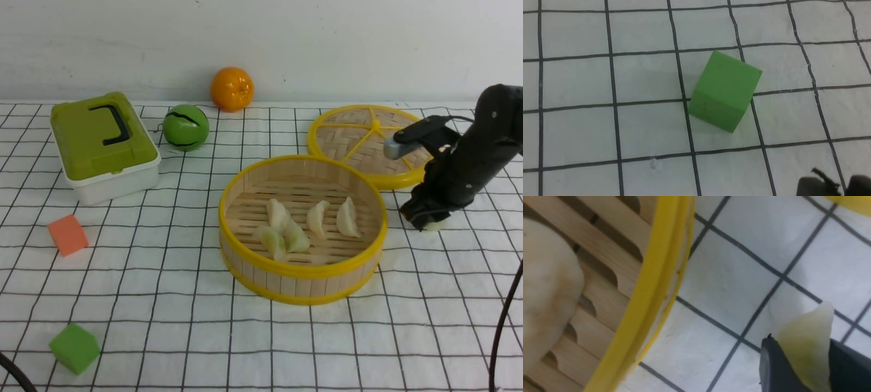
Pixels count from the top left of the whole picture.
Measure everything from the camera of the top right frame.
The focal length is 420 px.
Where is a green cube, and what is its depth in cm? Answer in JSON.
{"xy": [725, 89], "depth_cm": 26.1}
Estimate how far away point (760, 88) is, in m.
0.307
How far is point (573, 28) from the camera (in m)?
0.315
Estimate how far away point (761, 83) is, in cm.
30.9
